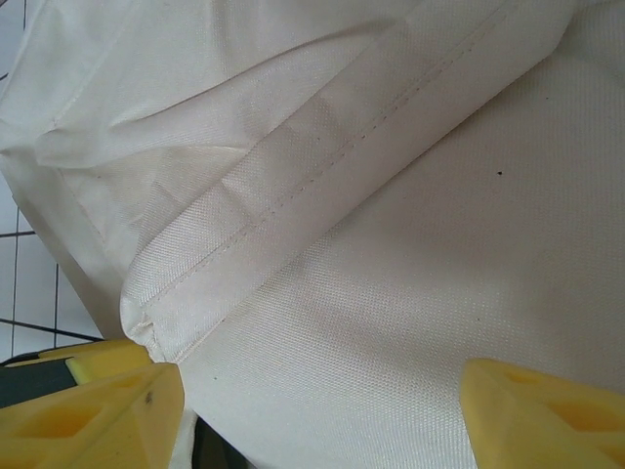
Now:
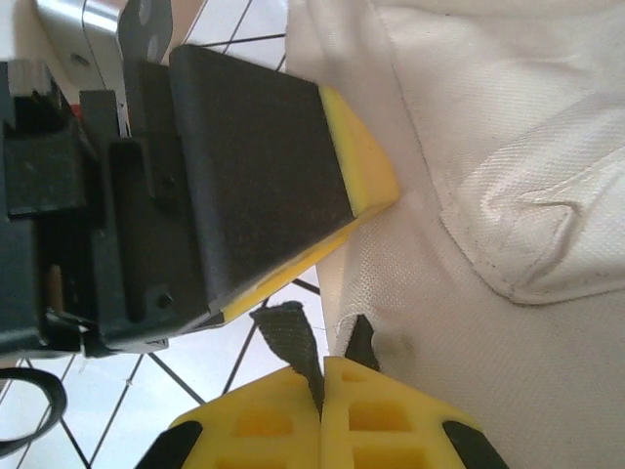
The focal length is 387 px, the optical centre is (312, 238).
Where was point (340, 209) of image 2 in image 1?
moved
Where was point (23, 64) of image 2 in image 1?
out of view
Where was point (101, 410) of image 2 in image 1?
out of view
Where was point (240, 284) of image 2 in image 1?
moved
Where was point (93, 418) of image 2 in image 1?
out of view
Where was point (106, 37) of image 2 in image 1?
out of view
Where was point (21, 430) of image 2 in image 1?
out of view
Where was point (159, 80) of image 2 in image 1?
moved
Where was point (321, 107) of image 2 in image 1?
moved
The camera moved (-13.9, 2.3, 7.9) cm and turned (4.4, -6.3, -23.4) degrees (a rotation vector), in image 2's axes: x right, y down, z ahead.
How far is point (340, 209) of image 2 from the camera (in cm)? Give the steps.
Same point in image 1: it moved, so can't triangulate
Estimated depth ≈ 8.5 cm
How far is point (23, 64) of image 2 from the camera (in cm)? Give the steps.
Same point in image 1: out of view, so can't triangulate
Estimated depth ≈ 7.8 cm
